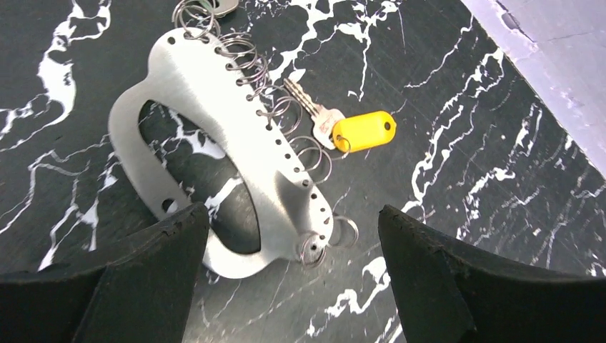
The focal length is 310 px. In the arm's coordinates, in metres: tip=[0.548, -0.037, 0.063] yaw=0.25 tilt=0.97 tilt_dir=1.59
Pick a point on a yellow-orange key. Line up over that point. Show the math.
Yellow-orange key: at (366, 130)
Where the gripper would land: (273, 207)
Error right in the image ≈ 0.061 m
Error up in the image ≈ 0.049 m
Image right, in the arm's axes = (cos(yaw), sin(yaw)) = (cos(0.25), sin(0.25)) = (0.969, 0.247)
Image up, in the arm's axes = (-sin(yaw), cos(yaw)) = (-0.247, 0.969)
Move = error right × image right + error up × image up = 0.061 × (0.969, 0.247) + 0.049 × (-0.247, 0.969) = (0.047, 0.063) m
Target = tip + move = (0.548, -0.037) + (0.047, 0.063) = (0.595, 0.026) m
Length of the move = √(0.047² + 0.063²) = 0.079 m
Lined up before moving (within 0.02 m)? 0.079 ≥ 0.02, so no
